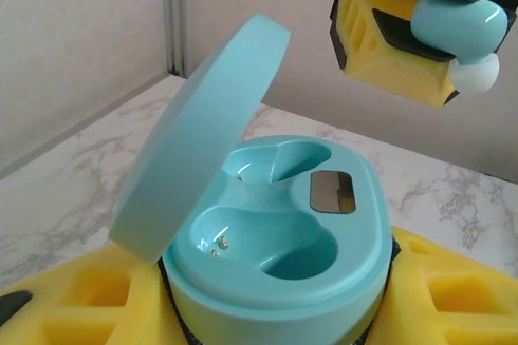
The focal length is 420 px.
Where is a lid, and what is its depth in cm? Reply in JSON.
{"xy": [203, 123], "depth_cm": 6.0}
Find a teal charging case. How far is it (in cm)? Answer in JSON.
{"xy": [269, 231], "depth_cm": 7.9}
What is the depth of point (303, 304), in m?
0.06
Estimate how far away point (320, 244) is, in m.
0.07
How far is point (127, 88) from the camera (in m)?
0.82
